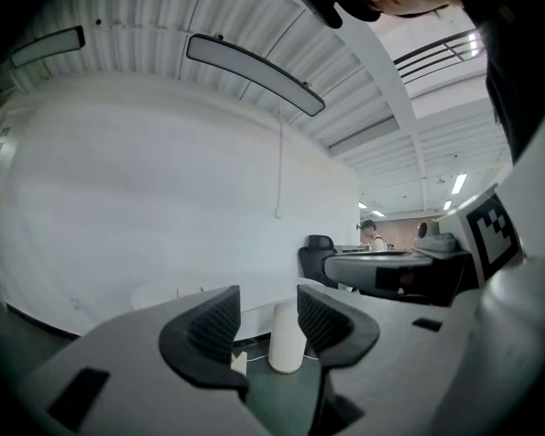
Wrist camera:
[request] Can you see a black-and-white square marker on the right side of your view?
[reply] Yes, on the right.
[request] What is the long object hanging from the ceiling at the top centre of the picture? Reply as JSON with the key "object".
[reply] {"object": "ceiling light fixture"}
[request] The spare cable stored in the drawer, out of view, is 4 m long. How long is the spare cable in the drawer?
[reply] The spare cable in the drawer is 4 m long.
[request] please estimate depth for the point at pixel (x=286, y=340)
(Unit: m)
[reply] I'd say 0.8 meters.
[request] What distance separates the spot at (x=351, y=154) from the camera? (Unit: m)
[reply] Depth: 2.2 meters.
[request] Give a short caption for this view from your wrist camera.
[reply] Gripper view of a white-walled workspace
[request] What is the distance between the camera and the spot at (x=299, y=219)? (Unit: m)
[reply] The depth is 1.6 meters.
